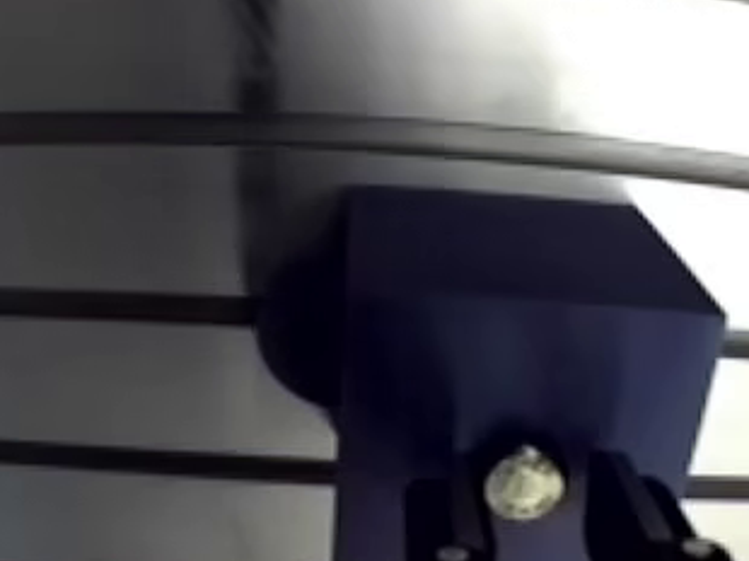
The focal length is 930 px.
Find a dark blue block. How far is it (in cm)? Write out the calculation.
Location: (532, 320)
Edge pixels: (341, 390), (700, 417)
Apparent size = sqrt((700 - 341)**2 + (417 - 390)**2) = 360 px
Actual size ~ 7.2 cm
Depth = focal length * actual size / apparent size = 930 * 7.2 / 360 = 18.6 cm
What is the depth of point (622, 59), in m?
0.212
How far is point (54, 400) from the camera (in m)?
0.260
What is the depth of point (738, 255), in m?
0.238
